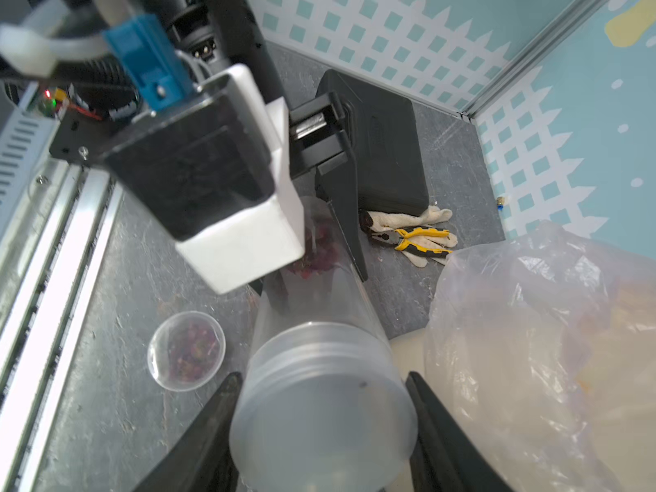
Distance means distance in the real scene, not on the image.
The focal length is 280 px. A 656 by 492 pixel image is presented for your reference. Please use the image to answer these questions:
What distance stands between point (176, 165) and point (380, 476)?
0.098m

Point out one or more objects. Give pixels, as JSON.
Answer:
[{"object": "tall jar", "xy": [318, 307]}, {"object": "dried flower tea", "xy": [318, 256]}, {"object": "lid", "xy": [322, 408]}]

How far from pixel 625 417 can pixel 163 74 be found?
43.1cm

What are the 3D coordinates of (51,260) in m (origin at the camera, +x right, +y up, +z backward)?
(-0.299, -0.015, -0.296)

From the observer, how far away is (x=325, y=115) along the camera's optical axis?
0.138 metres

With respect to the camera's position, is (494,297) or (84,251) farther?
(84,251)

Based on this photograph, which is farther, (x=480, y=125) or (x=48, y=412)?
(x=480, y=125)

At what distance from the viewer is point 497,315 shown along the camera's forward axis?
0.591 ft

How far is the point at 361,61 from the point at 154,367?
695 mm

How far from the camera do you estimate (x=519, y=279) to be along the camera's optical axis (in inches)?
7.09

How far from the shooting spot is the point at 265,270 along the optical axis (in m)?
0.080

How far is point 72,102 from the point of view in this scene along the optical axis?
34.0cm

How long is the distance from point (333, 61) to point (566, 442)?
0.723m

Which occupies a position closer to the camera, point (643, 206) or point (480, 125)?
point (643, 206)

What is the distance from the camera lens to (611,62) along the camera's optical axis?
51.0 cm

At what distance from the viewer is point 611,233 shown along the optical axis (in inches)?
19.43

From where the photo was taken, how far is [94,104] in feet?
1.100

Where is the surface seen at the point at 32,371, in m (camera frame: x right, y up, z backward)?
(-0.281, -0.111, -0.262)
